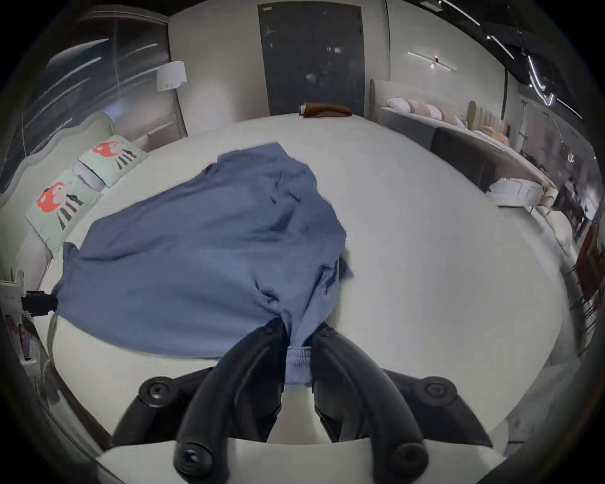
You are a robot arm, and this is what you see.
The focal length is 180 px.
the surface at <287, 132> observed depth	55.5 centimeters
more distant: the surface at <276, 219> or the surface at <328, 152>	the surface at <328, 152>
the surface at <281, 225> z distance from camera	19.0 centimeters
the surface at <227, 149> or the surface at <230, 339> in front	the surface at <230, 339>
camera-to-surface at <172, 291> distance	14.2 centimeters
